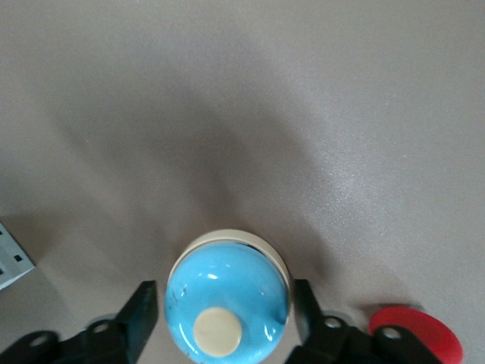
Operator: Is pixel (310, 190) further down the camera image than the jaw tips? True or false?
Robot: False.
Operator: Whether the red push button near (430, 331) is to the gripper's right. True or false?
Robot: true
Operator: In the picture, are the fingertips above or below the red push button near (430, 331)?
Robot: In the picture, the fingertips are above the red push button near (430, 331).
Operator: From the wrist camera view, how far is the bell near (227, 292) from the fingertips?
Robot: I estimate 4.6 cm.
